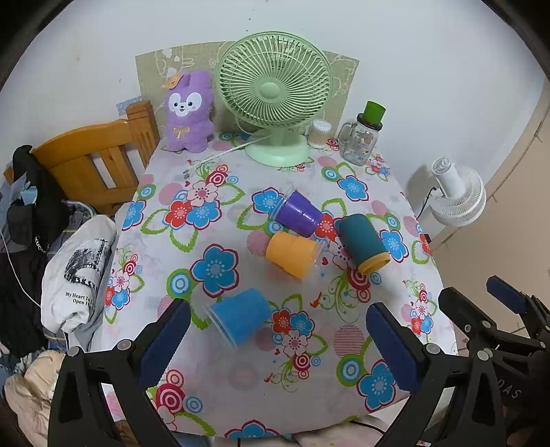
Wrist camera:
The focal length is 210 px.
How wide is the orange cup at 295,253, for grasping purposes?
Approximately 7.8 cm.
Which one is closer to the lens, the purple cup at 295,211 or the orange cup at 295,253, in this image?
The orange cup.
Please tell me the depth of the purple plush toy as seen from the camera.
Approximately 40.2 cm.
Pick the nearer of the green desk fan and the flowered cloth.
The green desk fan.
